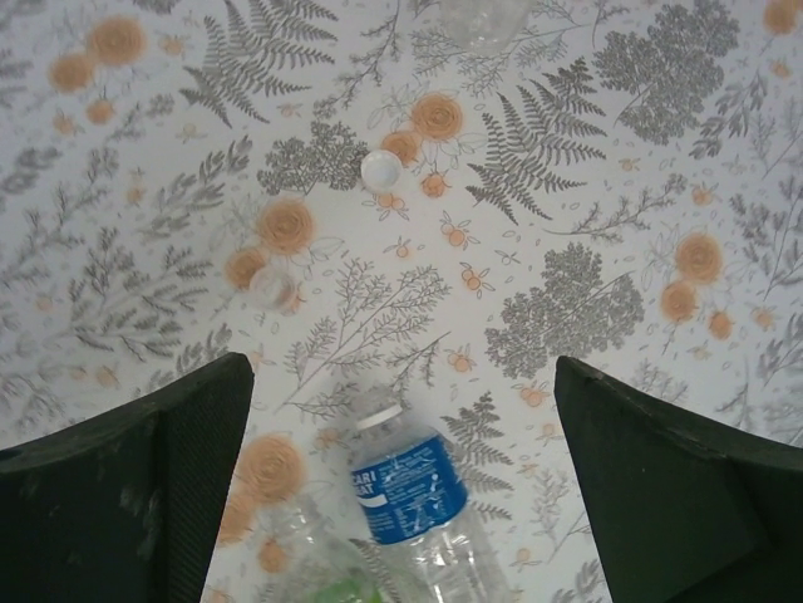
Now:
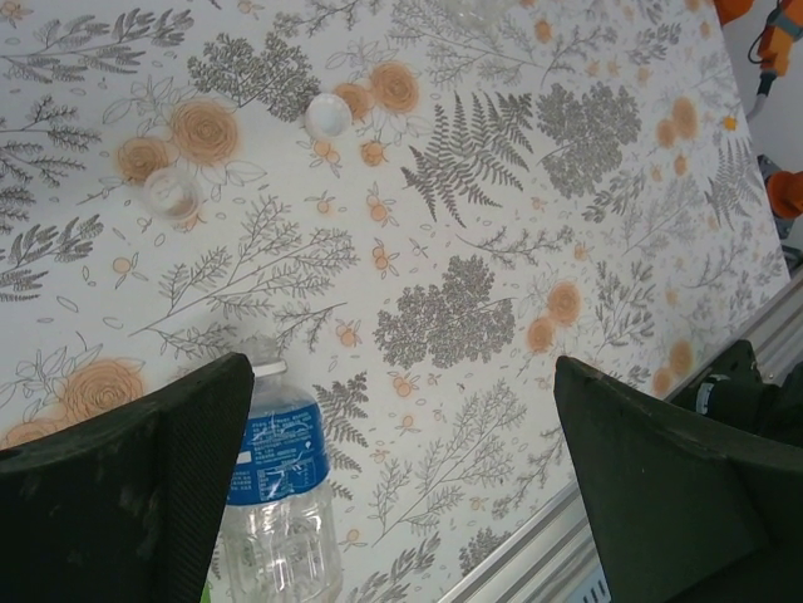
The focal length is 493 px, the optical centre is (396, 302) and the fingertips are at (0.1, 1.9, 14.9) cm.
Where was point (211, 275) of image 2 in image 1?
[323, 344]
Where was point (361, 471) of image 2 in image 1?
[514, 489]
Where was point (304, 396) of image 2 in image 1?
[426, 431]
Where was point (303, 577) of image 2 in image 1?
out of view
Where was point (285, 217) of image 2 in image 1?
[371, 273]
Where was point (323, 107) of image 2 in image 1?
[373, 165]
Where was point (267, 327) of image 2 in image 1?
[383, 375]
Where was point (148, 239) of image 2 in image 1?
[266, 330]
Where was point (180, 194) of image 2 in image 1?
[280, 284]
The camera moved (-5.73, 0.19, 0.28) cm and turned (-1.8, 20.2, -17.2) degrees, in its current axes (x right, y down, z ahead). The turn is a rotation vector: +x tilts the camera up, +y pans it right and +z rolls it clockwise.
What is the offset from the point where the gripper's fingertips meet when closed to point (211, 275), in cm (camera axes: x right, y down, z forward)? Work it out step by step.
Match in image 1: (323, 344)
Lens distortion: small
Corrected for the turn = (323, 344) rotated by (1.8, -20.2, 17.2) degrees = (122, 278)
Shift in x = 122 − 211 = -89 px
Pixels from centre = 122 − 396 = -274 px
Depth = (focal length × move right − pixels from centre × move ahead) / shift = (493 × (-5.73) − (-274) × 0.28) / (-89) = (-2824.89 − (-76.72)) / (-89) = -2748.17 / (-89) = 30.9 cm
Right of the camera = (x − centre x) × depth / focal length = (211 − 396) × 30.9 / 493 = -11.6 cm
Down from the camera = (y − centre y) × depth / focal length = (275 − 302) × 30.9 / 493 = -1.7 cm
Offset = (right, down, depth) − fingertips = (-11.6, -1.7, 30.9) − (0.1, 1.9, 14.9) = (-11.7, -3.6, 16.0) cm
Is that point where the fingertips would close? no
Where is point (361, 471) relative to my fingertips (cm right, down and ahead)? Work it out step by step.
Match in image 1: (514, 489)
Lens distortion: small
Corrected for the turn = (514, 489) rotated by (1.8, -20.2, 17.2) degrees = (283, 471)
Shift in x = 283 − 361 = -78 px
Pixels from centre = 283 − 396 = -113 px
Depth = (focal length × move right − pixels from centre × move ahead) / shift = (493 × (-5.73) − (-113) × 0.28) / (-78) = (-2824.89 − (-31.64)) / (-78) = -2793.25 / (-78) = 35.8 cm
Right of the camera = (x − centre x) × depth / focal length = (361 − 396) × 35.8 / 493 = -2.5 cm
Down from the camera = (y − centre y) × depth / focal length = (471 − 302) × 35.8 / 493 = 12.3 cm
Offset = (right, down, depth) − fingertips = (-2.5, 12.3, 35.8) − (0.1, 1.9, 14.9) = (-2.6, 10.4, 20.9) cm
Is that point where the fingertips would close? no
